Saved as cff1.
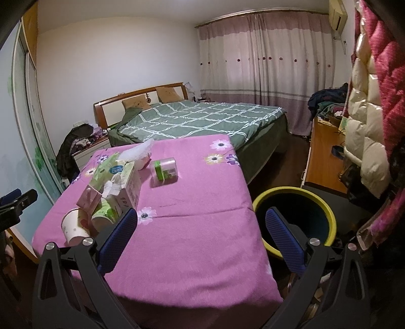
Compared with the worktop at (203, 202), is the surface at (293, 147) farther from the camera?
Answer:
Yes.
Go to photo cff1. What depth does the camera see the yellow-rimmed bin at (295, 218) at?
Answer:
39.5 cm.
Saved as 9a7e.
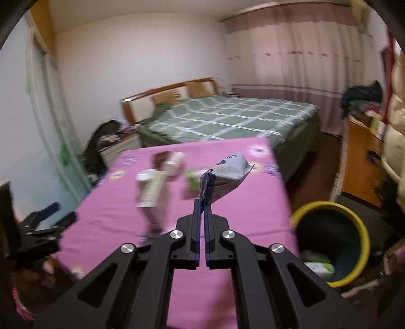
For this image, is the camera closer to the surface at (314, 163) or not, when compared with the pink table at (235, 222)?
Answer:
No.
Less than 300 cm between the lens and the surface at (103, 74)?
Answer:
Yes.
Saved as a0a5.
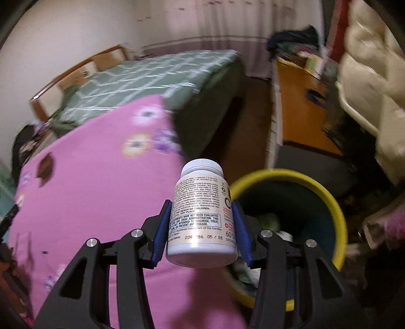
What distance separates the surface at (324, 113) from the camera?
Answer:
It's 55.7 cm away.
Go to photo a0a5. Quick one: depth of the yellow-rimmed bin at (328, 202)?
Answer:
Close to 20.0 cm.
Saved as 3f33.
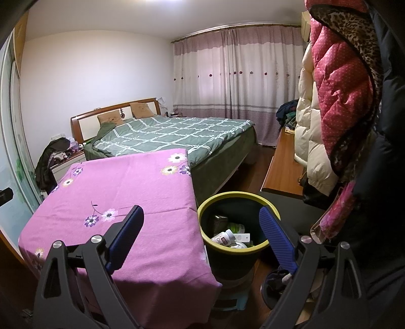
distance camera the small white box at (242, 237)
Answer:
44.0 cm, roughly.
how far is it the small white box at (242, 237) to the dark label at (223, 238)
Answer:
7.3 cm
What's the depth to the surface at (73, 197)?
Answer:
About 40.7 cm from the camera.
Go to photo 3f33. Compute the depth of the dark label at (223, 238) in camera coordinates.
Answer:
Maybe 40.8 cm.
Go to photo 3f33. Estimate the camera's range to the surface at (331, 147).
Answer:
Somewhere near 24.8 cm.
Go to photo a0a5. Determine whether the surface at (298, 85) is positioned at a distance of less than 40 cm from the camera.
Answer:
No.
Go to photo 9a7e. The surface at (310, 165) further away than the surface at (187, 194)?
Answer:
Yes.
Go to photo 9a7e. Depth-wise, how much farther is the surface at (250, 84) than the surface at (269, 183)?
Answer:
by 258.1 cm
